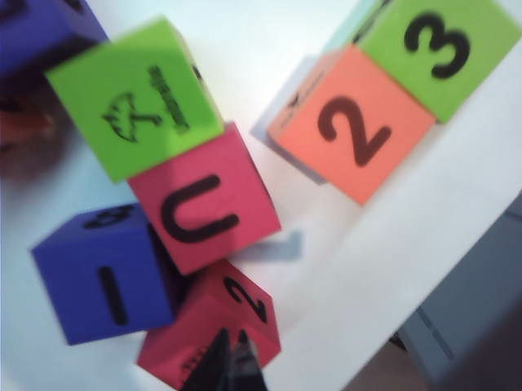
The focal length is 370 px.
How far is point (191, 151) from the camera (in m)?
0.155
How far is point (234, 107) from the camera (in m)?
0.199
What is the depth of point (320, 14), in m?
0.191
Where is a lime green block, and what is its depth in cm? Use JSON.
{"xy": [134, 95], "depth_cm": 14.7}
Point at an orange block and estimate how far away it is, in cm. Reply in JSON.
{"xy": [351, 124], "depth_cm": 15.6}
